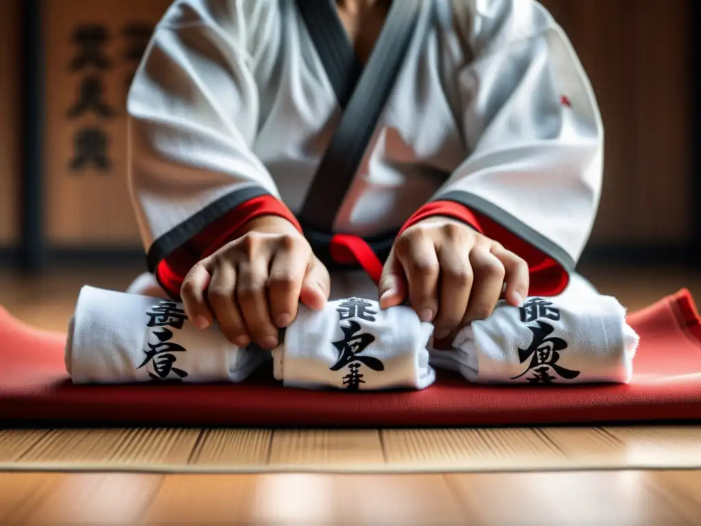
<question>how long is the folded white cloth seen at (546, 343) actually, not in the image</question>
<answer>14.0 centimetres.</answer>
<question>How far into the scene is the folded white cloth seen at (546, 343), counting from the camera?</question>
<answer>78.6 centimetres.</answer>
